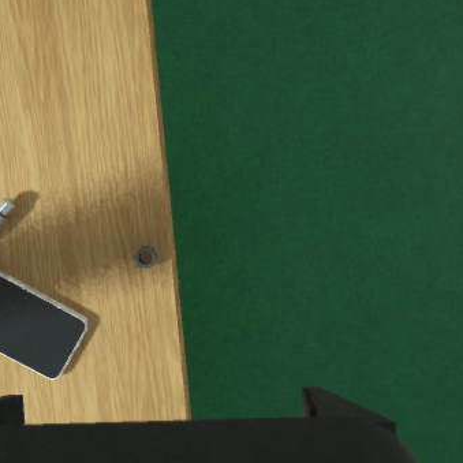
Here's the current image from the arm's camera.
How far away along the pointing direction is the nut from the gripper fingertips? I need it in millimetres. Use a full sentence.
In the pointing direction, the distance still to close between the jaws and the nut is 233 millimeters.
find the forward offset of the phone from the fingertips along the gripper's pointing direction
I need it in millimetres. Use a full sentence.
To be level with the phone, the gripper must still advance 230 millimeters.
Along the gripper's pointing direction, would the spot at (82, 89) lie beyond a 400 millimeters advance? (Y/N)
N
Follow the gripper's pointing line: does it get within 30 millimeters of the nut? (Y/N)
N
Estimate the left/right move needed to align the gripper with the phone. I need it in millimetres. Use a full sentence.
Measured sideways from the fingers, the position of the phone is 182 millimeters to the left.
